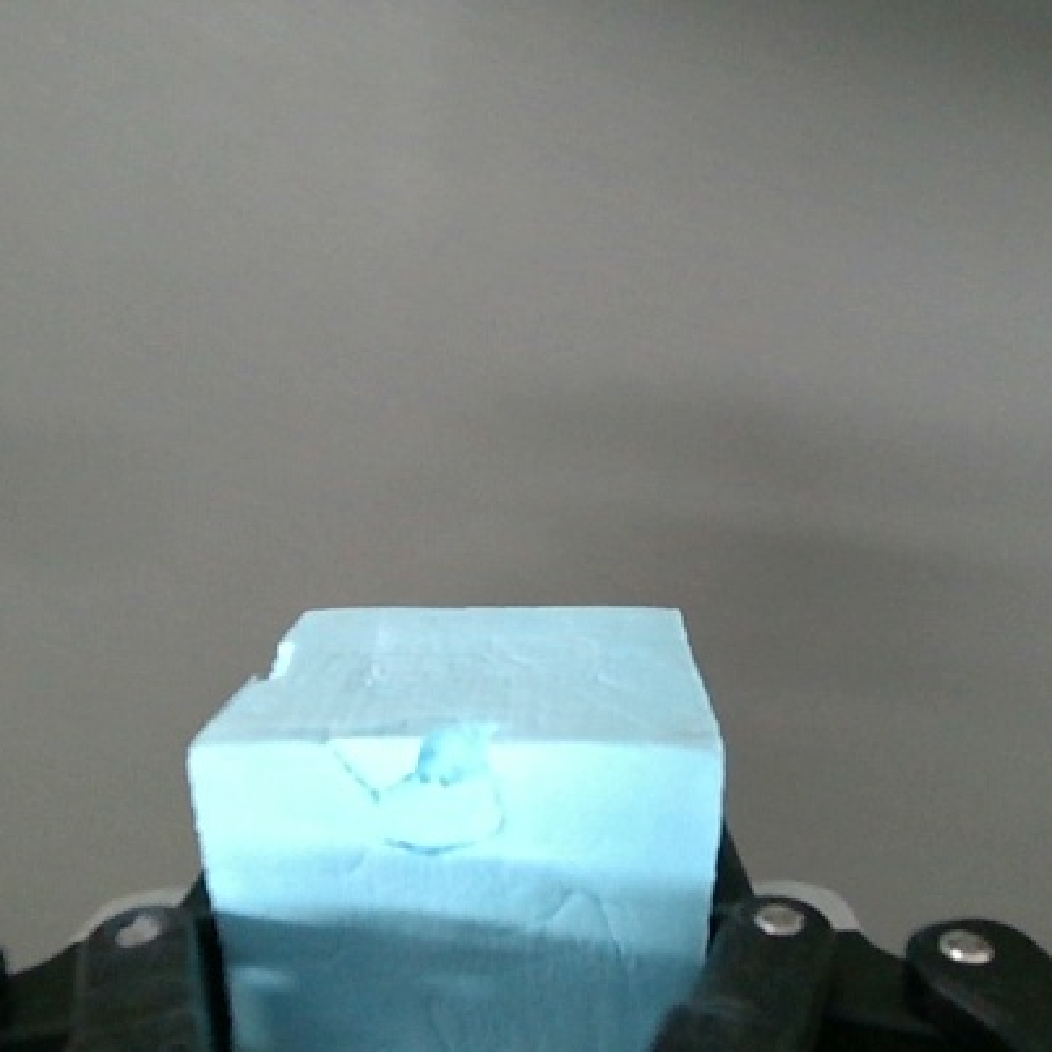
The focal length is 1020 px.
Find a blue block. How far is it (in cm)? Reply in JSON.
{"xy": [455, 807], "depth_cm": 11.1}
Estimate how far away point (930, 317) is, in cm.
45.2
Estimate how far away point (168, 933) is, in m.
0.114
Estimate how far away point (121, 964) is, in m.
0.108
